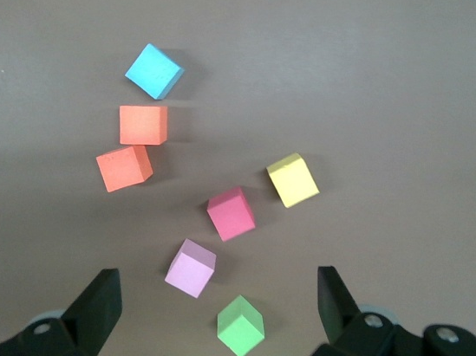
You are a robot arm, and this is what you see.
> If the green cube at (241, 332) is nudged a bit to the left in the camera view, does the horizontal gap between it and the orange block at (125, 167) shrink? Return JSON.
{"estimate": "yes"}
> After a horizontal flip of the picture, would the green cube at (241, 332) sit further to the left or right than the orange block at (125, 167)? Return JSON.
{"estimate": "left"}
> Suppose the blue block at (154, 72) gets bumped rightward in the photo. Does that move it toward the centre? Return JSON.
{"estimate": "yes"}
